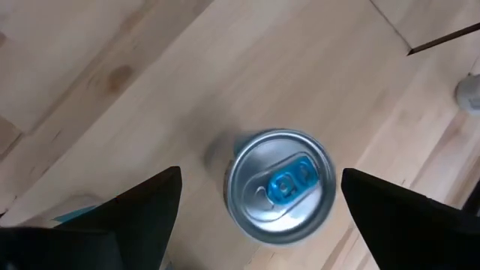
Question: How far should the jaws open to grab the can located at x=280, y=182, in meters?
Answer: It measures about 0.054 meters.

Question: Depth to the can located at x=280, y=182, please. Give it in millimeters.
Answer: Roughly 110 millimeters.

